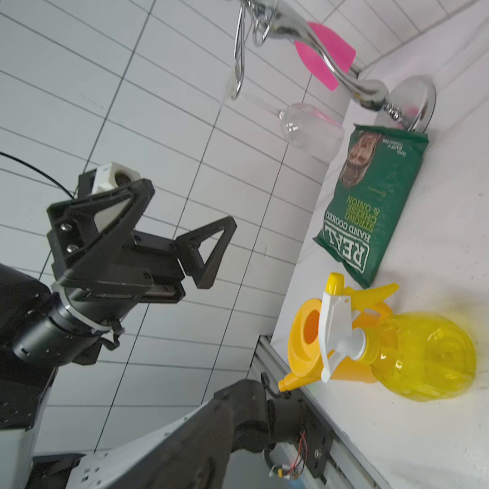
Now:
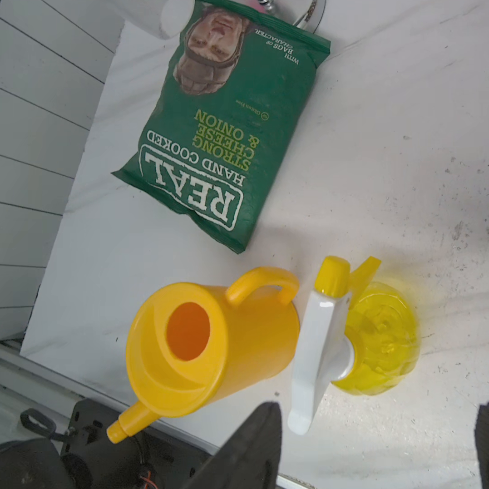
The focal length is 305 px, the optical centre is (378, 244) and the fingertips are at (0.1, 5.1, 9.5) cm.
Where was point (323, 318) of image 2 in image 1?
[326, 306]
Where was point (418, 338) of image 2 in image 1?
[475, 371]
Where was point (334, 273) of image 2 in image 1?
[335, 280]
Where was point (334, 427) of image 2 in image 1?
[406, 435]
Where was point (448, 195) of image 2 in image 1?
out of view
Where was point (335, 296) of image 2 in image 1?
[334, 295]
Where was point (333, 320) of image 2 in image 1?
[332, 309]
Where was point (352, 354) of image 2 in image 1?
[364, 342]
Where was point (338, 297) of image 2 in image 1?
[335, 295]
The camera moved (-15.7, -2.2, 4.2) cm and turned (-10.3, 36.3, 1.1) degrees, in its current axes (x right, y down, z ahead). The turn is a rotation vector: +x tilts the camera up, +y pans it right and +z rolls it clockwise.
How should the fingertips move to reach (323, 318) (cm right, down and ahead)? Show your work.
Match in image 1: (326, 306)
Lens distortion: small
Corrected for the turn = (326, 306) rotated by (10.3, -36.3, -1.1) degrees = (69, 266)
Disparity in x = 69 - 323 = -254 px
Pixels from centre = 69 - 378 = -309 px
Depth = (focal length * move right - pixels from centre * move ahead) / disparity = (305 * (-15.7) - (-309) * 4.2) / (-254) = (-4788.5 - (-1297.8)) / (-254) = -3490.7 / (-254) = 13.7 cm
Right of the camera ~ -2.5 cm
Down from the camera ~ 3.1 cm
Offset = (right, down, depth) - fingertips = (-2.5, 3.1, 13.7) - (0.1, 5.1, 9.5) = (-2.6, -2.0, 4.2) cm
If I closed now, would that point be between the fingertips? no
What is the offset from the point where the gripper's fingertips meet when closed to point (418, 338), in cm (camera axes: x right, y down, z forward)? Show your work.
Match in image 1: (475, 371)
Lens distortion: small
Corrected for the turn = (475, 371) rotated by (10.3, -36.3, -1.1) degrees = (276, 310)
Disparity in x = 276 - 418 = -142 px
Pixels from centre = 276 - 378 = -102 px
Depth = (focal length * move right - pixels from centre * move ahead) / disparity = (305 * (-15.7) - (-102) * 4.2) / (-142) = (-4788.5 - (-428.4)) / (-142) = -4360.1 / (-142) = 30.7 cm
Right of the camera ~ 4.0 cm
Down from the camera ~ 8.8 cm
Offset = (right, down, depth) - fingertips = (4.0, 8.8, 30.7) - (0.1, 5.1, 9.5) = (3.9, 3.7, 21.2) cm
If I closed now, would that point be between the fingertips? no
